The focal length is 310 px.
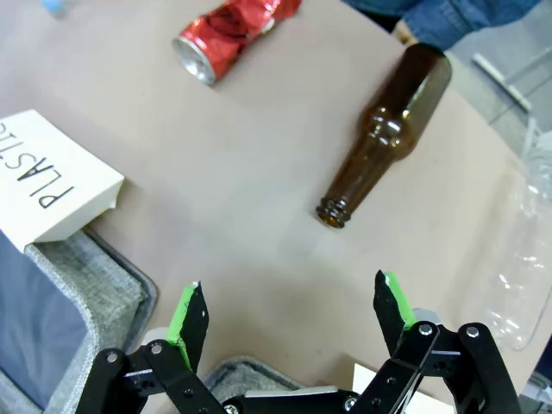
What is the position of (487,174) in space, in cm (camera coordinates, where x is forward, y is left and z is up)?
(27.5, -21.6, 4.0)

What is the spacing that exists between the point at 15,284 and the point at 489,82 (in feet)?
5.720

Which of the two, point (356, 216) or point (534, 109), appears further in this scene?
point (534, 109)

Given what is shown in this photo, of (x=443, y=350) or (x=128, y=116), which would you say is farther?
(x=128, y=116)

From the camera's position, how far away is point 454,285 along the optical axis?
257mm

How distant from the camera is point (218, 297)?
230 millimetres

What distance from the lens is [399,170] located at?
26.2 cm

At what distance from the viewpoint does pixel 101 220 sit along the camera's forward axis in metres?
0.220

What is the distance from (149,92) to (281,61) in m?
0.119

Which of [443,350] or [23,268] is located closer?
[443,350]

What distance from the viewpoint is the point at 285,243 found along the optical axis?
0.242 meters

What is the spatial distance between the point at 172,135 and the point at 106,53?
0.109m

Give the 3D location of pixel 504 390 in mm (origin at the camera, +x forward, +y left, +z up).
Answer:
(59, -61, -48)

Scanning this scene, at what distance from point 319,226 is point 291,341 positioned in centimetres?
9.5

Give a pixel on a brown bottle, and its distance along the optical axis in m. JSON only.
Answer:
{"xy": [383, 138], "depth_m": 0.232}

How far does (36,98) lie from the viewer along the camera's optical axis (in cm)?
21.2

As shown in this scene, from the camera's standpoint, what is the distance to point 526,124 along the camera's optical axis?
1224 millimetres

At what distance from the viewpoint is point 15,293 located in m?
0.187
